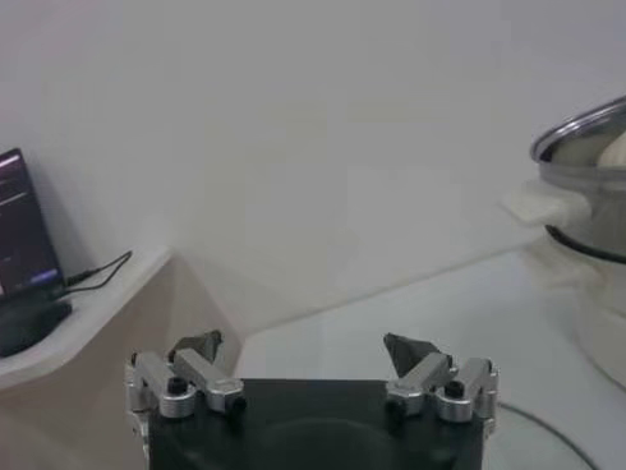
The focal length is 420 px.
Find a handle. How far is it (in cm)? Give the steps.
Pixel: (539, 204)
Endpoints: (502, 200), (589, 207)
Apparent span = √((589 − 502)² + (207 − 200)²) = 87 px
True span ≈ 6.9 cm
Depth = focal length × true span / apparent span = 420 × 6.9 / 87 = 33.3 cm
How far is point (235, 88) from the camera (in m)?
0.651
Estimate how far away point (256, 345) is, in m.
0.720
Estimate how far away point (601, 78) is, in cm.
60.0
